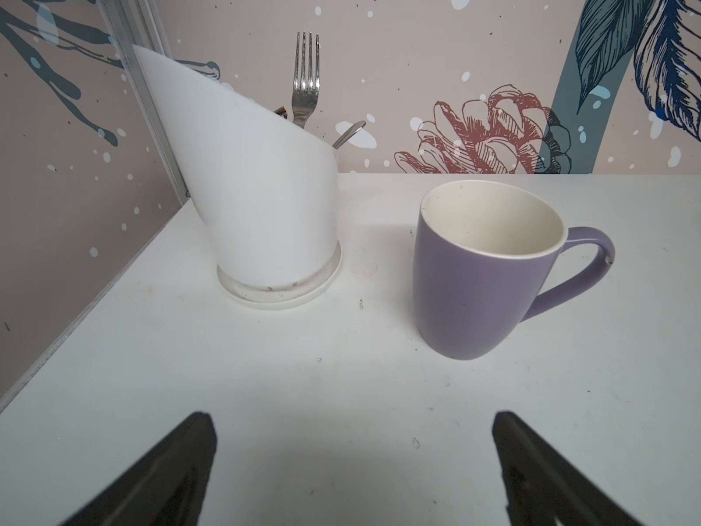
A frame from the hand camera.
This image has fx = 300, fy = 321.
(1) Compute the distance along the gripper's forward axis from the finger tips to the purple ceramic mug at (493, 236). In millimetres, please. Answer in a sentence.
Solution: The along-axis distance from the fingertips to the purple ceramic mug at (493, 236) works out to 129 mm.
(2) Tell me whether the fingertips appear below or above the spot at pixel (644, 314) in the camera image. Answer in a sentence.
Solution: The fingertips appear below the spot at pixel (644, 314) in the camera image.
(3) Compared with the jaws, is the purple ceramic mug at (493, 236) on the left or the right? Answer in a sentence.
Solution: With respect to the fingers, the purple ceramic mug at (493, 236) is located on the right.
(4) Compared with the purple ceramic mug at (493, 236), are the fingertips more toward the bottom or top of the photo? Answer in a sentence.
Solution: The fingertips are closer to the bottom edge than the purple ceramic mug at (493, 236).
